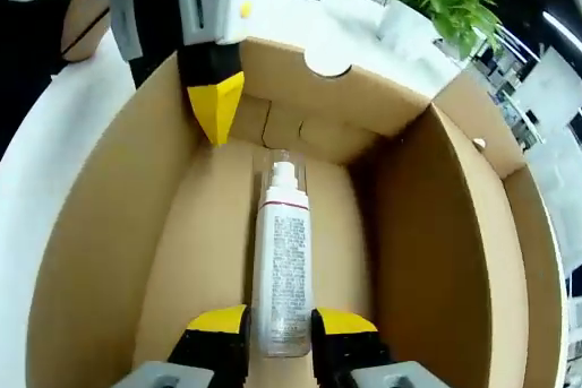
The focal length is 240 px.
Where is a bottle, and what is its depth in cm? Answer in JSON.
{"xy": [282, 299], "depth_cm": 11.5}
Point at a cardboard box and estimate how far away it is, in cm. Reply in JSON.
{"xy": [433, 238], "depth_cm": 11.0}
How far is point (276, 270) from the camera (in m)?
0.122
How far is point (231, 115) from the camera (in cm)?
13.1
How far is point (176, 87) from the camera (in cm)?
10.4
